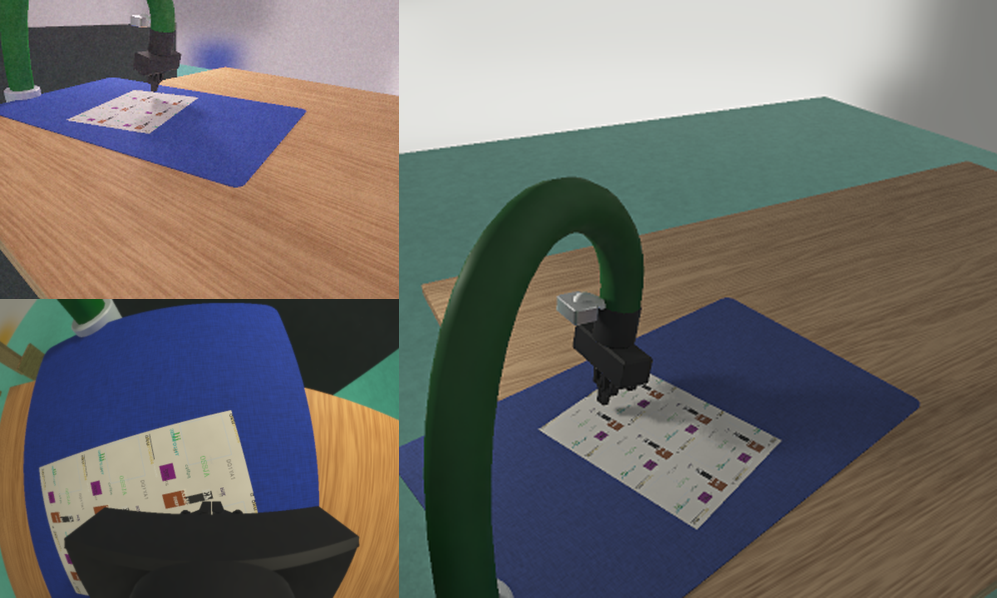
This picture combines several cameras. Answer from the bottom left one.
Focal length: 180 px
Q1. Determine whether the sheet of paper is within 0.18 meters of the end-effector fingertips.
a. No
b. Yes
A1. b

